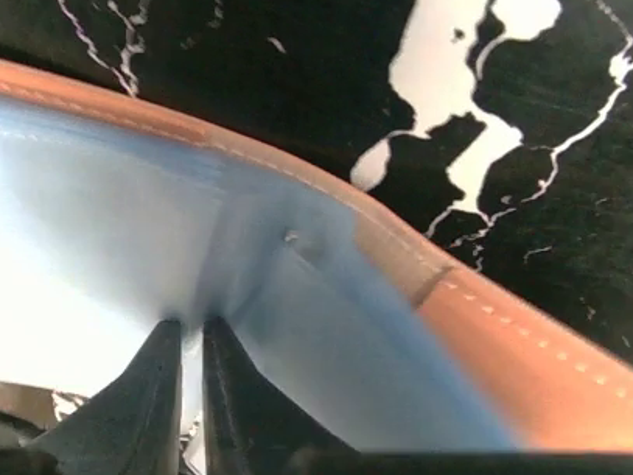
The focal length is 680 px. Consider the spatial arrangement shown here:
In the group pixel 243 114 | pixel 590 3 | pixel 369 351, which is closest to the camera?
pixel 590 3

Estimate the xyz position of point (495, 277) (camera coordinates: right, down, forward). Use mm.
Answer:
(29, 7, 121)

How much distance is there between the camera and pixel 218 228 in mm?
116

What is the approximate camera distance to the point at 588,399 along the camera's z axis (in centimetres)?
12.8

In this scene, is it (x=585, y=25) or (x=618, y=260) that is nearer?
(x=585, y=25)

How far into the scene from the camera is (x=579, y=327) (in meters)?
0.127

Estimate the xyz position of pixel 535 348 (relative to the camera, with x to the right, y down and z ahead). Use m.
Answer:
(0.036, 0.019, 0.122)

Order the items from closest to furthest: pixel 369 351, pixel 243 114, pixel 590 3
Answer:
pixel 590 3 < pixel 243 114 < pixel 369 351

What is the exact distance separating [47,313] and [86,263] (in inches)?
0.87

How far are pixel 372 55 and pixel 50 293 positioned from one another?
0.084 m

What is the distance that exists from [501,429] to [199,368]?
62 mm

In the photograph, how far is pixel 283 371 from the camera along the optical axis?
13.7 centimetres

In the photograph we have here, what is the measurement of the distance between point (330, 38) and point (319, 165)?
0.023m

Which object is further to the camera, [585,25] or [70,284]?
[70,284]

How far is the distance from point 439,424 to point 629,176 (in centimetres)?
6.0

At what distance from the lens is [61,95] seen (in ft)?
0.340

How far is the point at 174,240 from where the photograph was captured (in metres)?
0.119

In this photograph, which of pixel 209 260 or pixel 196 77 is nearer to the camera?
pixel 196 77

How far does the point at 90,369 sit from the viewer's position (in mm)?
153

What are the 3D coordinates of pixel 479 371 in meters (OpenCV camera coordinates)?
(0.029, 0.024, 0.128)

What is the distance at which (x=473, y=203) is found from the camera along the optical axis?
0.359 ft

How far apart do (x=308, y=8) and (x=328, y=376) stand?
0.073m

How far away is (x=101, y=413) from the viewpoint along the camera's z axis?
8.6 centimetres
